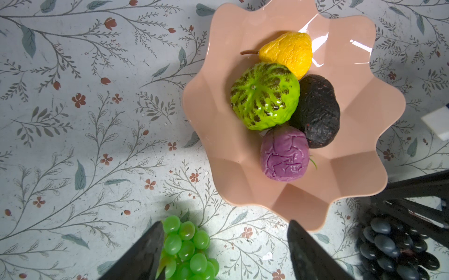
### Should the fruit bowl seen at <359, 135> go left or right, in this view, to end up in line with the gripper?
left

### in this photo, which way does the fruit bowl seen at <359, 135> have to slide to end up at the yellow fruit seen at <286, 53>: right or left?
left

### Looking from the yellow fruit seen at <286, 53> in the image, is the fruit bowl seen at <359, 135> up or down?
down

